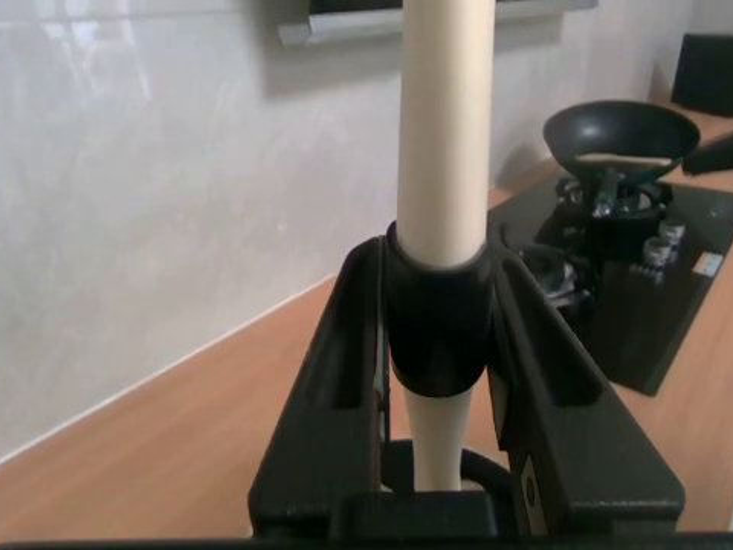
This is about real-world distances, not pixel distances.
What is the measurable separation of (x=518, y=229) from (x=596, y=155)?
288 mm

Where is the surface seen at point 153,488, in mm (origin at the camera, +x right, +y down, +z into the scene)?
(-204, 205, 484)

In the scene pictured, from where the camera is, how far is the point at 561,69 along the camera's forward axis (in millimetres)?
1165

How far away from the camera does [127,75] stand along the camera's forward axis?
53.7cm

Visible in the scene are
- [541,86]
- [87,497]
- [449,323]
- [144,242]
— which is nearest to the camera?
[449,323]

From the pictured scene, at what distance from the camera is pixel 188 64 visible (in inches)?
22.94

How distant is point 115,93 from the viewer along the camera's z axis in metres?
0.533

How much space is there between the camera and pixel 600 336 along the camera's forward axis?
0.632 meters

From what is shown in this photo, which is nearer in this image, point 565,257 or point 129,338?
point 129,338

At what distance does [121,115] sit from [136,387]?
0.321m

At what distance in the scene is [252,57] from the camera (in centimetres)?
63.9

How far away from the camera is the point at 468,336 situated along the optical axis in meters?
0.095

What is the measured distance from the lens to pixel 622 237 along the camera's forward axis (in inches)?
30.53

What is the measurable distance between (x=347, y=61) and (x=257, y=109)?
0.591ft

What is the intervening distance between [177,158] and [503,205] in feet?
2.108

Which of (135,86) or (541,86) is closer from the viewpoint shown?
(135,86)

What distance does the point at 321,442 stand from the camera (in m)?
0.071

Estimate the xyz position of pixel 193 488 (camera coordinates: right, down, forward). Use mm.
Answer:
(-165, 204, 481)

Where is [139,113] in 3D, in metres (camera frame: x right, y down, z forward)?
(-0.247, -0.176, 0.557)

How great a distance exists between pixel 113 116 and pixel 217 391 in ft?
1.071

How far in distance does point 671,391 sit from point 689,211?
1.804ft

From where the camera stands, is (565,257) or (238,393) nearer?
(238,393)

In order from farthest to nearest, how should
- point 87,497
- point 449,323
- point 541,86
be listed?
point 541,86
point 87,497
point 449,323
